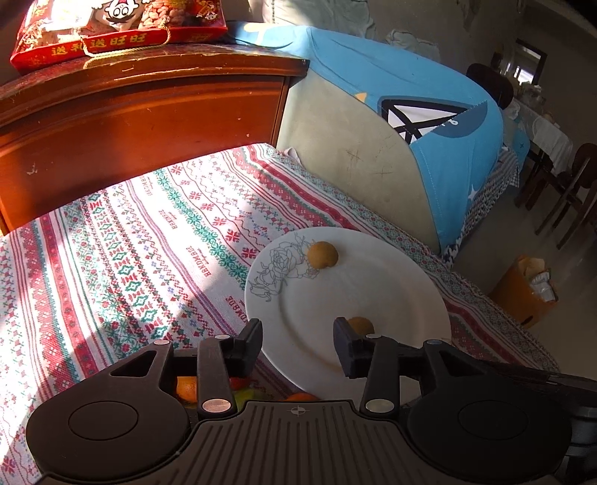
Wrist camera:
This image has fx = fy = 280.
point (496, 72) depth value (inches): 46.0
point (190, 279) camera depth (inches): 9.3
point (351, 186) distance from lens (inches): 15.5
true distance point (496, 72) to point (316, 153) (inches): 71.2
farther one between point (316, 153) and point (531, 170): point (531, 170)
